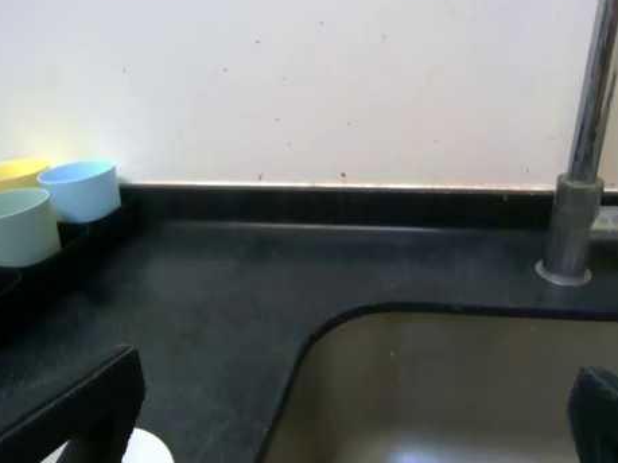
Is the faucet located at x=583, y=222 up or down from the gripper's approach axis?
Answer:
Down
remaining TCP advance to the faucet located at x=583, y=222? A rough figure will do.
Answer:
Approximately 268 mm
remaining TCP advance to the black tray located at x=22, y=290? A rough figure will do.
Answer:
Approximately 226 mm
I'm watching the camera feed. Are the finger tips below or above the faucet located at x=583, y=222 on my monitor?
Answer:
Below
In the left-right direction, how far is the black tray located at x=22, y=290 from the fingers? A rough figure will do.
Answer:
Left by 289 mm
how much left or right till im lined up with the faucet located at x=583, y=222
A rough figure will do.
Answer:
Right by 191 mm
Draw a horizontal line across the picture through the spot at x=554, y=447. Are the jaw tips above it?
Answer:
Yes
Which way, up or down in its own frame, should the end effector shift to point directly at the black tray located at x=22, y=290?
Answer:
Down
